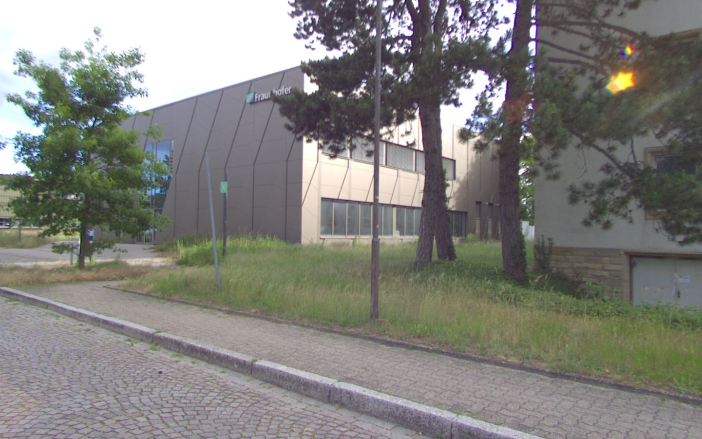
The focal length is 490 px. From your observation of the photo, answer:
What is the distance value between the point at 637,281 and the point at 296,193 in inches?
616

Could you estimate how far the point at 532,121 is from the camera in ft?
29.0

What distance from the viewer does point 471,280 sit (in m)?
11.5

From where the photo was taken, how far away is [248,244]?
24127 mm

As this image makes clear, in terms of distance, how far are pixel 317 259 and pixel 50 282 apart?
1052 centimetres

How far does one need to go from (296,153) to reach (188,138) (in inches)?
411

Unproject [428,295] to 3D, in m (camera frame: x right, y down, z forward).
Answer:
(1.48, 1.42, 9.51)

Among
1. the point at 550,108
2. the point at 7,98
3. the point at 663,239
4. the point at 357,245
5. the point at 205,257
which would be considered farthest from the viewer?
the point at 357,245

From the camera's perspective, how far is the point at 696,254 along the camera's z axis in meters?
15.4

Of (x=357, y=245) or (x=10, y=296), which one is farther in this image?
(x=357, y=245)

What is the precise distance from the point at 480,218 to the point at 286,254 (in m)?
26.6

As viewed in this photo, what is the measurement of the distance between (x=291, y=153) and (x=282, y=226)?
3.94 m

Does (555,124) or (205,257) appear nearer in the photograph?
(555,124)

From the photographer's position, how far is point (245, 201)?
92.9ft

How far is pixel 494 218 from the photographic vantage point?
46.1 metres

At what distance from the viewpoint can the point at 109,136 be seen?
14.3 meters

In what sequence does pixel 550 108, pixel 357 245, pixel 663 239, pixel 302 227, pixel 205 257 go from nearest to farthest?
pixel 550 108, pixel 663 239, pixel 205 257, pixel 302 227, pixel 357 245

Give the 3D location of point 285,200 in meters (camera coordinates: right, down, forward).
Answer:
(-3.57, -1.03, 26.15)

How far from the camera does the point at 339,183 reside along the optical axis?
28.0 m

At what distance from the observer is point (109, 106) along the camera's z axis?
14.5 meters

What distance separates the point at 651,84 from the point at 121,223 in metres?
14.9

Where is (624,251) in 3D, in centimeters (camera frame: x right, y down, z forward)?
(888, 101, 1652)

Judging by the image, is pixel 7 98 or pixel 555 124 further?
pixel 7 98
